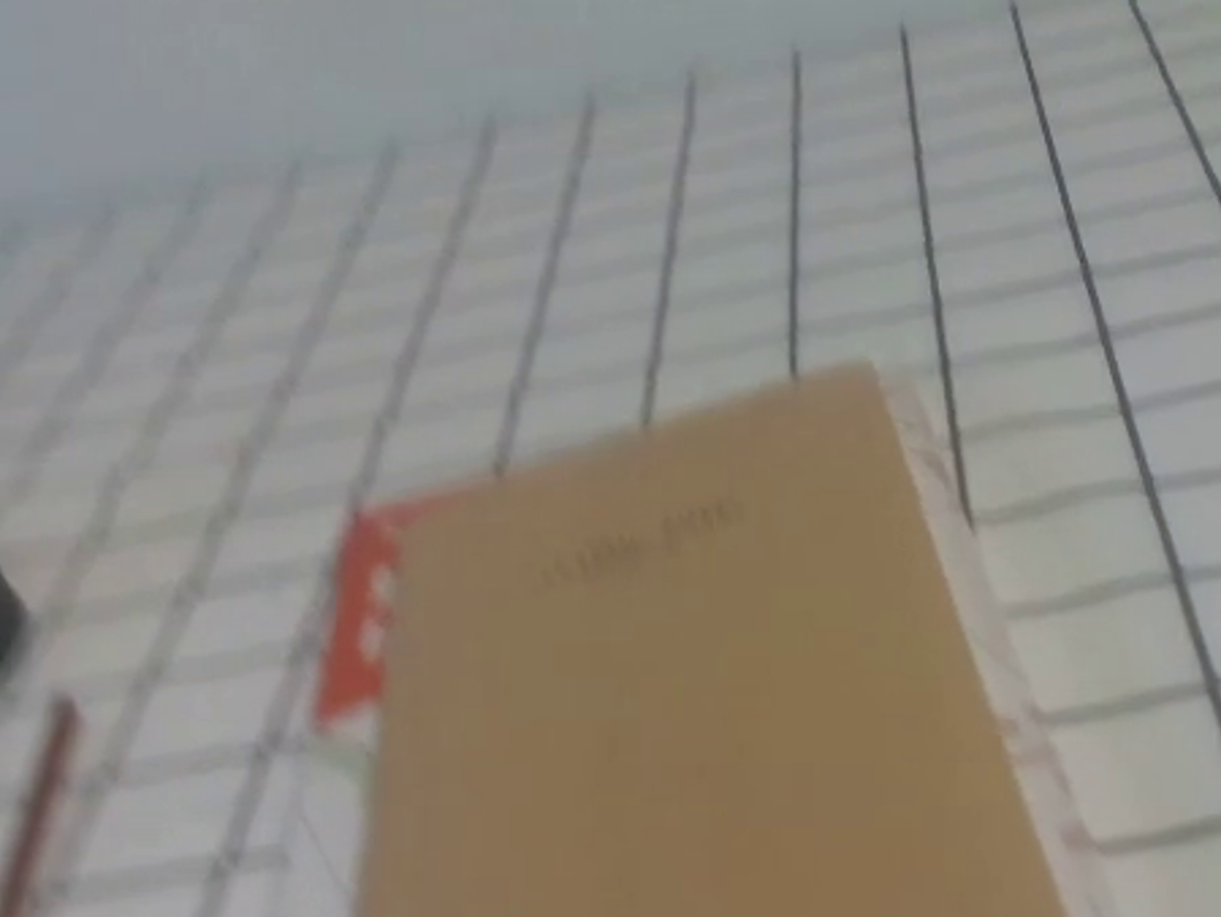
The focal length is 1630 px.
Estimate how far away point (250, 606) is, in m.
0.491
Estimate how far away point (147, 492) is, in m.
0.565
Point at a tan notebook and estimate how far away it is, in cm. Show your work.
Pixel: (701, 823)
Opposite edges: (371, 848), (973, 665)
Size in pixels = √((973 - 371)² + (848 - 665)²) = 629 px
Physical size ≈ 13.6 cm
Depth = focal length · physical size / size in pixels = 1630 · 13.6 / 629 = 35.2 cm
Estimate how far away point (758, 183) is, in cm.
63.7
